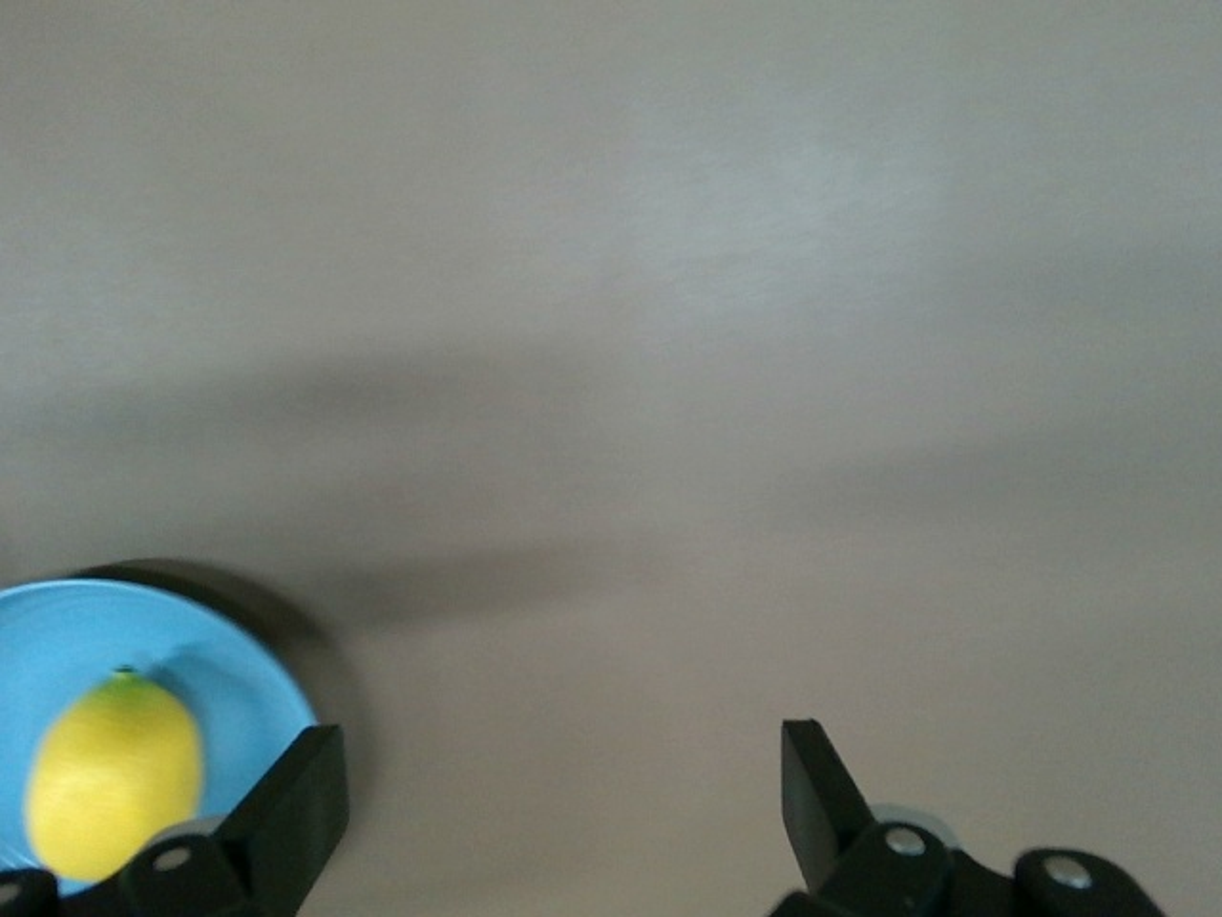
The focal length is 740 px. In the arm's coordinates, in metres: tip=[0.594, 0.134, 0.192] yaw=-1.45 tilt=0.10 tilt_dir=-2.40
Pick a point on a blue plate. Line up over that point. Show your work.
Blue plate: pixel (69, 631)
Where the gripper would land: (563, 505)
Offset right in the picture ≈ -0.234 m
Offset up in the picture ≈ -0.054 m
Picture right, in the arm's axes = (cos(yaw), sin(yaw)) = (cos(-1.45), sin(-1.45)) = (0.121, -0.993)
Picture up, in the arm's axes = (-sin(yaw), cos(yaw)) = (0.993, 0.121)
Move = offset right × picture right + offset up × picture up = -0.234 × (0.121, -0.993) + (-0.054) × (0.993, 0.121) = (-0.082, 0.226) m
Target = tip + move = (0.594, 0.134) + (-0.082, 0.226) = (0.512, 0.360) m
Distance to move = √((-0.082)² + 0.226²) = 0.240 m
Lined up already (within 0.02 m)? 0.240 ≥ 0.02, so no
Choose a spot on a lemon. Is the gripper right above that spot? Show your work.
Lemon: pixel (117, 774)
Where the gripper would land: (563, 505)
Offset right in the picture ≈ -0.191 m
Offset up in the picture ≈ -0.100 m
Picture right, in the arm's axes = (cos(yaw), sin(yaw)) = (cos(-1.45), sin(-1.45)) = (0.121, -0.993)
Picture up, in the arm's axes = (-sin(yaw), cos(yaw)) = (0.993, 0.121)
Move = offset right × picture right + offset up × picture up = -0.191 × (0.121, -0.993) + (-0.100) × (0.993, 0.121) = (-0.122, 0.178) m
Target = tip + move = (0.594, 0.134) + (-0.122, 0.178) = (0.472, 0.312) m
Distance to move = √((-0.122)² + 0.178²) = 0.216 m
Lined up (within 0.02 m)? 0.216 ≥ 0.02, so no
